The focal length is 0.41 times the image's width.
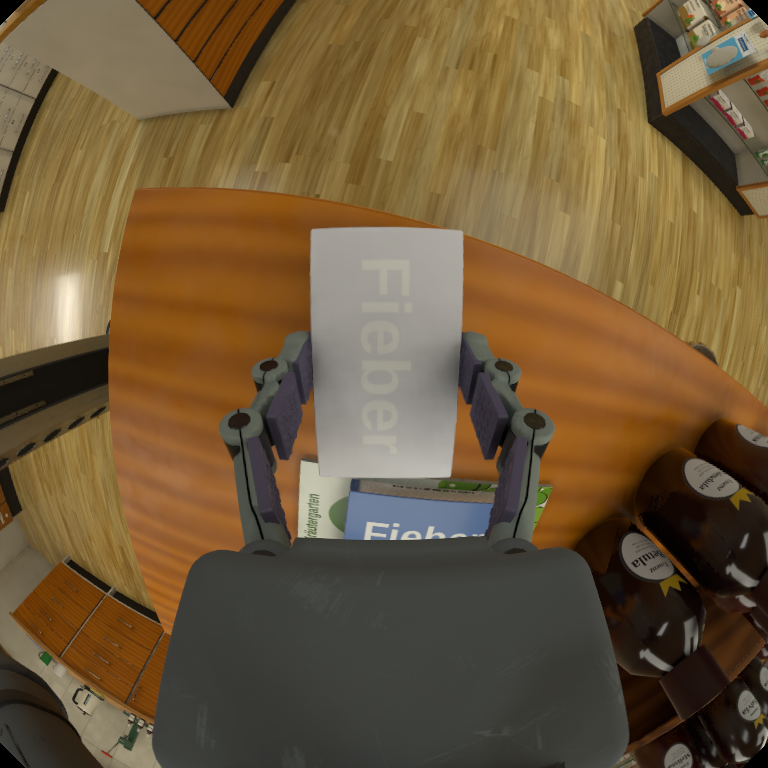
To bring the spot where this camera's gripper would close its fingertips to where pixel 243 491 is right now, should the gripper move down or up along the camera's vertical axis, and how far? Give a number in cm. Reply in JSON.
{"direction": "down", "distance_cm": 3.7}

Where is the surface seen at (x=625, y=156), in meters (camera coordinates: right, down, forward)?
(1.088, -1.025, 0.863)

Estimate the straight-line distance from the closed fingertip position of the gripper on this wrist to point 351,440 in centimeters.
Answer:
4.0

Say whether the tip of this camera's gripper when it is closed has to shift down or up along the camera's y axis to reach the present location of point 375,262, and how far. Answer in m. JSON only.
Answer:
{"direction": "up", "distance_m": 0.045}

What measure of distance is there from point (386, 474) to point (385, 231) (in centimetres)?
11.5

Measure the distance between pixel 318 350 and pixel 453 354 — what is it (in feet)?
0.199

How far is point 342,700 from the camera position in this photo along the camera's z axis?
0.027 metres

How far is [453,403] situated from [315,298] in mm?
79

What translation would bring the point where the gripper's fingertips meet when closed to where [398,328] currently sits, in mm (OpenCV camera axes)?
(5, -17, -3)

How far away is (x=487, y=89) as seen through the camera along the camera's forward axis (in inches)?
32.33

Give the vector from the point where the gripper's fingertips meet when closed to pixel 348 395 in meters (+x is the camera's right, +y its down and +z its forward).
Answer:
(-0.017, 0.013, 0.005)

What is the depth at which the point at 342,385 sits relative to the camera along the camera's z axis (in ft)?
0.471

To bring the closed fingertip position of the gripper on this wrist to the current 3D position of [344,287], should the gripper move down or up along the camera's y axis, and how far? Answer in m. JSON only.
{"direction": "up", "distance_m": 0.035}

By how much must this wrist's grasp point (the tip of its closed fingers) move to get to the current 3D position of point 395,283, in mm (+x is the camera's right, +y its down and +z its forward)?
(4, -36, -8)

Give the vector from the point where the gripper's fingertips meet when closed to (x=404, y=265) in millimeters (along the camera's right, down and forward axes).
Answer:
(8, -44, -9)

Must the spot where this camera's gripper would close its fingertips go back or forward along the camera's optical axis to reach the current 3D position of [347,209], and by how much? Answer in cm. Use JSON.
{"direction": "forward", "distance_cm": 4.0}

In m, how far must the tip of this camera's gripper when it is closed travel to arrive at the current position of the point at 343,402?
0.026

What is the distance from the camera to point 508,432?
0.324 feet

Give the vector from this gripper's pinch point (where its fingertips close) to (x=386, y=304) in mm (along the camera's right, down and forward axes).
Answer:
(0, -27, -5)

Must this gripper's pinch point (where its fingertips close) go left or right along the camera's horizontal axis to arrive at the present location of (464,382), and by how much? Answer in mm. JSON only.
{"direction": "right", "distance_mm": 35}
